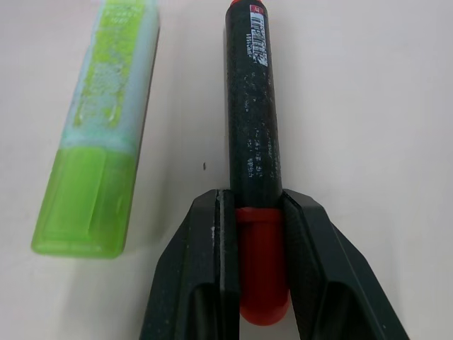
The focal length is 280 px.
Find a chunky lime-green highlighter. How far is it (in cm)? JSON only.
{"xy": [107, 135], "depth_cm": 9.4}
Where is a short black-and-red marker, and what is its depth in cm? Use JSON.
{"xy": [253, 135], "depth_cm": 9.0}
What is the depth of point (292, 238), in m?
0.076
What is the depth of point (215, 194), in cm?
8.3
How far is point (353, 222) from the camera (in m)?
0.104
